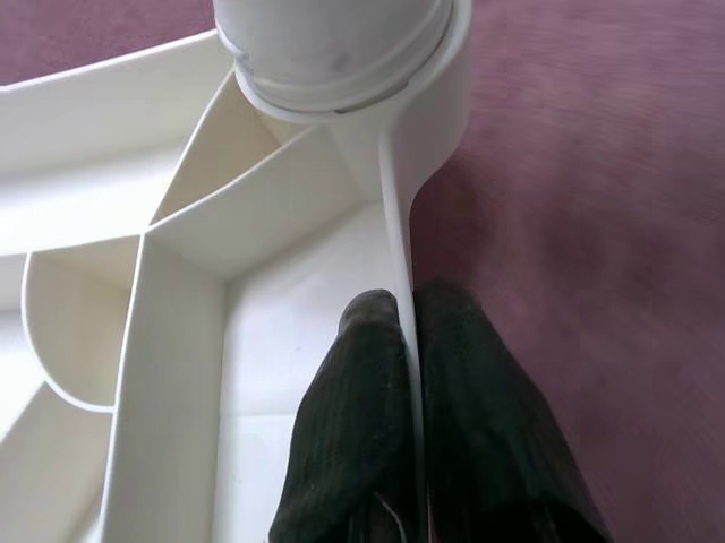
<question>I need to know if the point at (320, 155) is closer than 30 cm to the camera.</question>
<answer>Yes</answer>
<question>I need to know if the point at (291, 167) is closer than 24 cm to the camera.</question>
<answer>Yes</answer>
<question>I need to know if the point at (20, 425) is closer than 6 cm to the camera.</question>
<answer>No</answer>
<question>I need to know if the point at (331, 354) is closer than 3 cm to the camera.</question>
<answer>No</answer>
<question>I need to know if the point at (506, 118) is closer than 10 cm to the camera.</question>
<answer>No</answer>
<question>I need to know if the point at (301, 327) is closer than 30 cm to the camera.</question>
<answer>Yes</answer>
